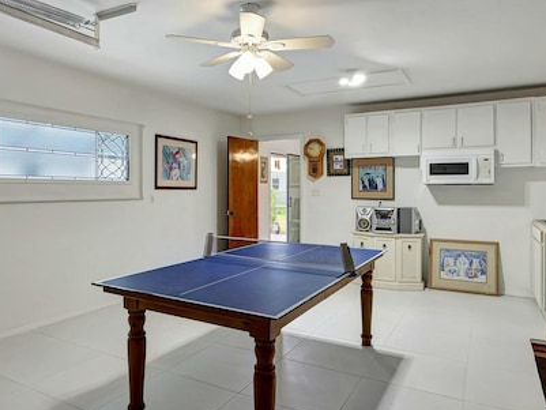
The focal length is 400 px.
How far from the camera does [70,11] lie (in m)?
2.50

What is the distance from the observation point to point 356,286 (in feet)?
17.9

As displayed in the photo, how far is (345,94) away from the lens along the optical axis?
16.5ft

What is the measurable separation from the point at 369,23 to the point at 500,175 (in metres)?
3.18

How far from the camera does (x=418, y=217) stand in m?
5.39

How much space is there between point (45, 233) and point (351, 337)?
9.75 feet

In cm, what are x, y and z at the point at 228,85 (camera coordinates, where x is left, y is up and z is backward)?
(53, 139, -448)

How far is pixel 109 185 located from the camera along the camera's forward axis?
430cm

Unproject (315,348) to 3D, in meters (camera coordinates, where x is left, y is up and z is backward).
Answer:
(-0.33, -1.15, -3.33)

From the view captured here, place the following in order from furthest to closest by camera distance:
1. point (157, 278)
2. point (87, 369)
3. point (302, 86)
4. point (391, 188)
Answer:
1. point (391, 188)
2. point (302, 86)
3. point (87, 369)
4. point (157, 278)

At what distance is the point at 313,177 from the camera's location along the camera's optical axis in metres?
6.07

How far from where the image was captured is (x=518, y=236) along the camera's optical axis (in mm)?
4985

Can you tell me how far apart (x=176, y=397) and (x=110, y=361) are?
0.76 m

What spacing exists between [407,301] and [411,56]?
8.86 ft

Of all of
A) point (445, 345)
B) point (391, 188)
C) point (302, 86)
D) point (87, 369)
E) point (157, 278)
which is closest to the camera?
point (157, 278)

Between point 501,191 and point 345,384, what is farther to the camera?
point 501,191

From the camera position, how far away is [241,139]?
6.03m

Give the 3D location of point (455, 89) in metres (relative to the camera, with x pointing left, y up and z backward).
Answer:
(-2.18, 1.40, -4.83)

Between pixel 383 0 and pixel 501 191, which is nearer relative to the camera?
pixel 383 0

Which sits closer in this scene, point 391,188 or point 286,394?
point 286,394

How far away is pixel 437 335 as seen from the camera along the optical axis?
3654 mm

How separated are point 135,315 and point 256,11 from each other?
6.42 ft

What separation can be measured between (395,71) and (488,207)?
90.0 inches
